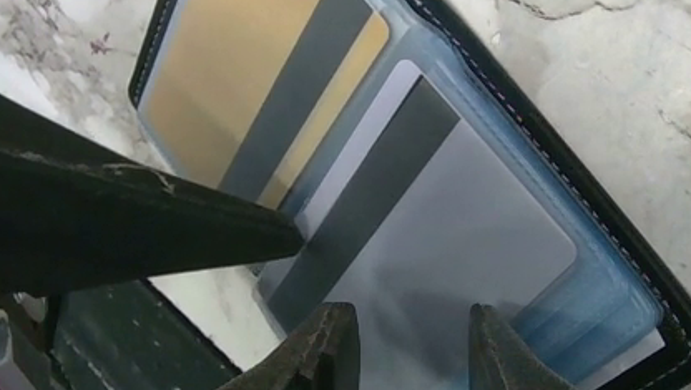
Query: For the yellowish-gold card at (x=230, y=25) and the card holder at (x=628, y=276), whose distance to the camera is larger?
a. the card holder b. the yellowish-gold card
Result: b
Query: So how far away from us is the grey card at (x=462, y=233) in this picture?
a. 91 mm b. 248 mm c. 150 mm
Result: c
Query: between the point at (x=113, y=306) and the point at (x=640, y=354) which is further from camera
a. the point at (x=113, y=306) b. the point at (x=640, y=354)
Result: a
Query: Could you estimate how far the point at (x=77, y=199) is from the camera?
a. 305 mm b. 81 mm c. 158 mm
Result: c
